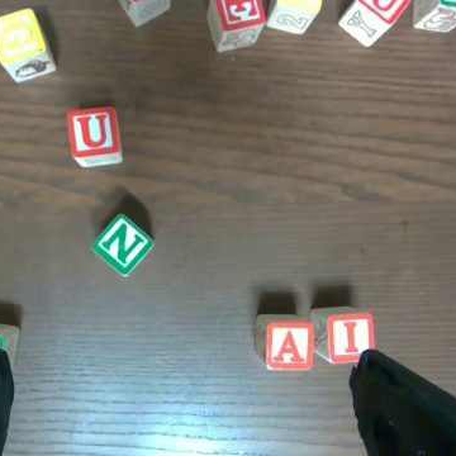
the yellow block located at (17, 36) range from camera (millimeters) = 256
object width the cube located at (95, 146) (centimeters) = 3.2
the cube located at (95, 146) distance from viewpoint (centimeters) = 25.7
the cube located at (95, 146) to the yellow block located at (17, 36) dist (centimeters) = 8.5
